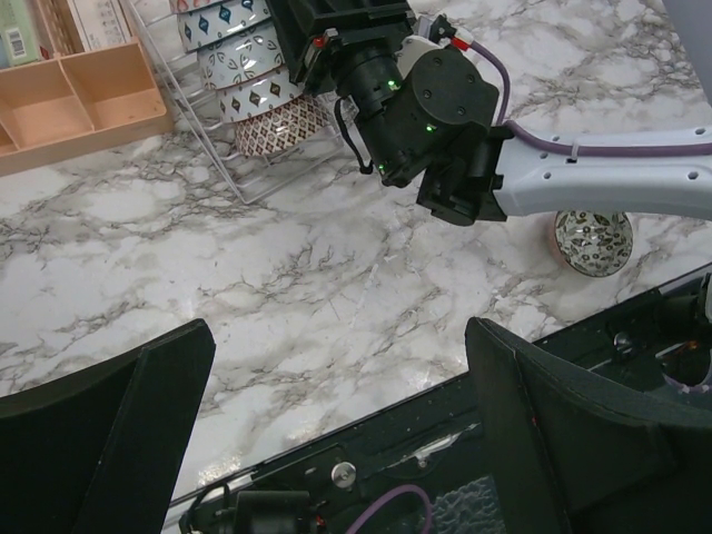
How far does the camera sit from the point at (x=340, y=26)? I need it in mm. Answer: 356
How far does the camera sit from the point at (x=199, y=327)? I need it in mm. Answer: 140
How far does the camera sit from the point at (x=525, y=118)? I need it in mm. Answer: 650
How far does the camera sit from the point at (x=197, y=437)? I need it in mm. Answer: 505
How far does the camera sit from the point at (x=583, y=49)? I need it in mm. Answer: 689
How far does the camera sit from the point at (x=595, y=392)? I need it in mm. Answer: 82
